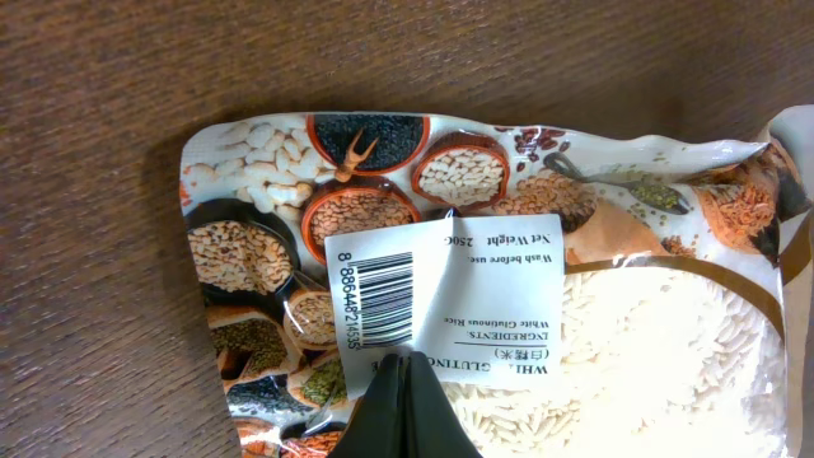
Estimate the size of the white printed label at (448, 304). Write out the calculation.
Actual size ~ 4.8 cm
Endpoints: (334, 312), (560, 298)
Size in the image = sqrt((560 - 334)**2 + (312 - 298)**2) = 226 px
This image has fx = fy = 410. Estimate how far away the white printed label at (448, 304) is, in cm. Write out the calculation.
Distance from the camera = focal length * actual size / size in the image = 410 * 4.8 / 226 = 8.7 cm
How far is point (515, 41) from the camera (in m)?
0.097
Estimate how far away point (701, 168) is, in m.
0.097
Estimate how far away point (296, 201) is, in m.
0.080
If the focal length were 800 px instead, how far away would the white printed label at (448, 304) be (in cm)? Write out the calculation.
Distance from the camera = focal length * actual size / size in the image = 800 * 4.8 / 226 = 17.0 cm
